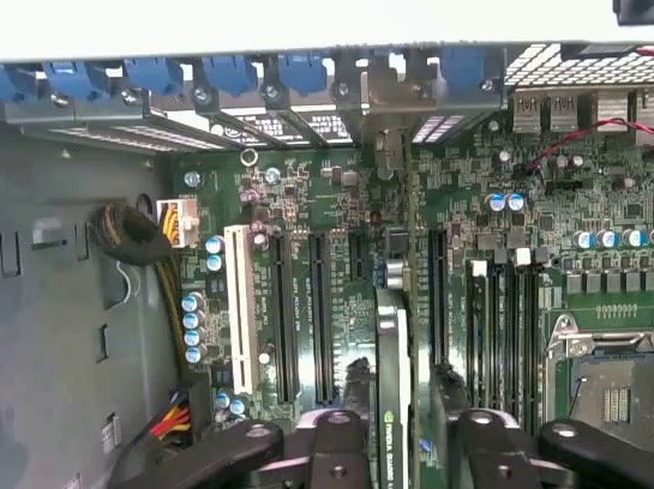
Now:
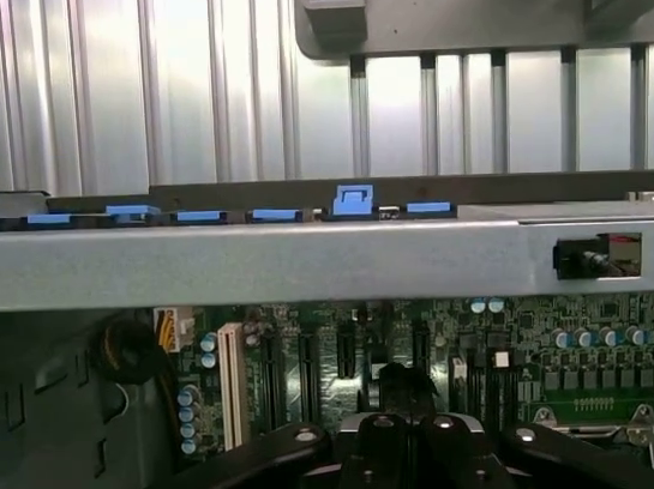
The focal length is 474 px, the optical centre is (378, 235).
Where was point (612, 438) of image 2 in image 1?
[636, 345]
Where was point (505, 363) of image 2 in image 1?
[527, 260]
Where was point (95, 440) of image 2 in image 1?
[96, 324]
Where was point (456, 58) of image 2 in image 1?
out of view
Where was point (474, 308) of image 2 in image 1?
[493, 206]
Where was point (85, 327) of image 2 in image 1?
[85, 199]
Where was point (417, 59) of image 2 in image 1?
out of view
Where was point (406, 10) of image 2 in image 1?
out of view
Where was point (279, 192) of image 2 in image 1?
hidden
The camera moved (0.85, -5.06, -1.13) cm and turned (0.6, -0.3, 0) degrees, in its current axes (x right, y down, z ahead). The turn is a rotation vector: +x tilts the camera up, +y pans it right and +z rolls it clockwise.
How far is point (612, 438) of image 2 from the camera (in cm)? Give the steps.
In image 1: (636, 345)
Lens distortion: small
With the camera's turn undone = (636, 345) rotated by (-0.6, 0.3, 0) degrees = (640, 351)
Disparity in y = 351 − 438 = -87 px
Pixels from centre = 351 − 235 = 116 px
Depth = (focal length × move down − pixels from centre × move ahead) / disparity = (474 × (-5.06) − 116 × (-1.13)) / (-87) = (-2398.44 − (-131.08)) / (-87) = -2267.36 / (-87) = 26.1 cm
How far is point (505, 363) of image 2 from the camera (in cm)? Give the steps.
In image 1: (527, 260)
Lens distortion: small
With the camera's turn undone = (527, 260) rotated by (-0.6, 0.3, 0) degrees = (530, 265)
Disparity in y = 265 − 363 = -98 px
Pixels from centre = 265 − 235 = 30 px
Depth = (focal length × move down − pixels from centre × move ahead) / disparity = (474 × (-5.06) − 30 × (-1.13)) / (-98) = (-2398.44 − (-33.9)) / (-98) = -2364.54 / (-98) = 24.1 cm
